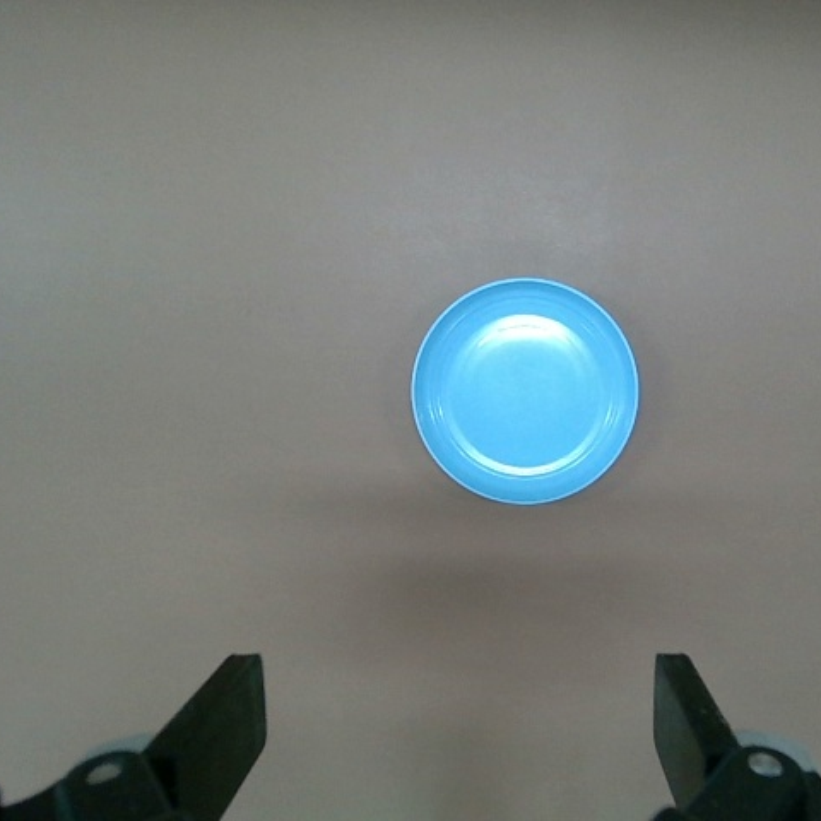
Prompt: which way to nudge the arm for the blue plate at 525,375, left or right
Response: Right

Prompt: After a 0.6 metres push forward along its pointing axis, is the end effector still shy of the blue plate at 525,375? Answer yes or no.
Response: No

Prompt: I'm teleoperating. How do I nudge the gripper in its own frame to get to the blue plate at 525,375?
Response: Right: 0.030 metres, up: 0.062 metres, forward: 0.433 metres

